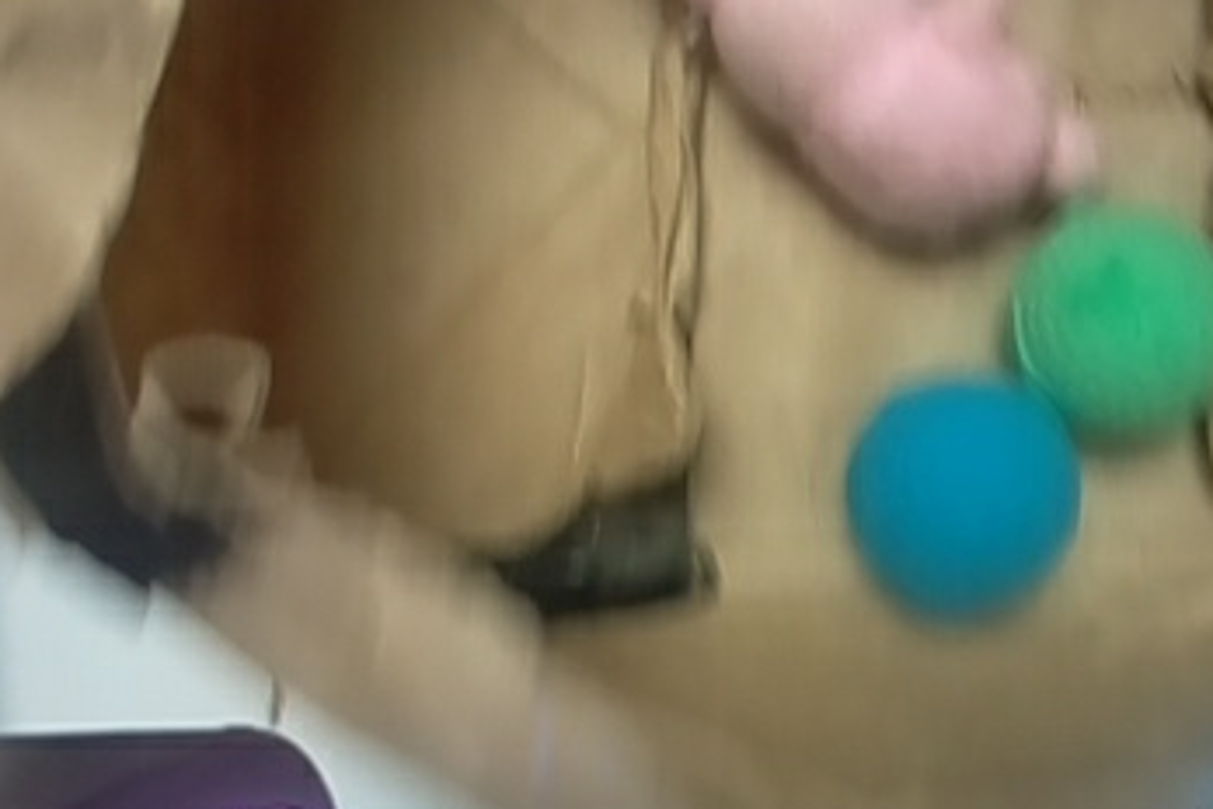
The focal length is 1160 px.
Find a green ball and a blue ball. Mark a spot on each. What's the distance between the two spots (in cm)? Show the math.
Green ball: pixel (1127, 301), depth: about 19.3 cm
Blue ball: pixel (963, 489), depth: about 19.1 cm
Gap across the image: about 4.2 cm
Depth gap = 19.3 - 19.1 = 0.2 cm
Distance = sqrt(gap across the image^2 + depth gap^2) = sqrt(4.2^2 + 0.2^2) = 4.2 cm
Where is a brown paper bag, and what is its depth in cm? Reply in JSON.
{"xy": [273, 40], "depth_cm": 22.1}
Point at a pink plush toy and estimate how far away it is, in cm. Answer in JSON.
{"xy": [880, 71], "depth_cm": 18.9}
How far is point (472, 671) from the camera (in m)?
0.103
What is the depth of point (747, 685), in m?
0.215
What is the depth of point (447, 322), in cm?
22.1
